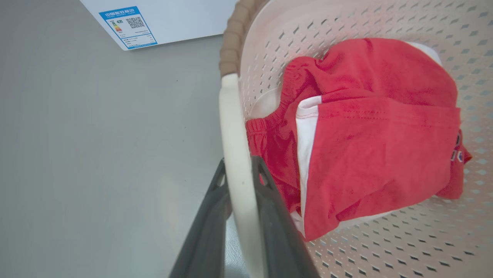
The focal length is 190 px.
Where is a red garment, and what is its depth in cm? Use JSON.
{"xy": [384, 116], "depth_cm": 15.1}
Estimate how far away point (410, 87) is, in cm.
17.4
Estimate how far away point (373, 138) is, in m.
0.152
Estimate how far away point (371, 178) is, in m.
0.155
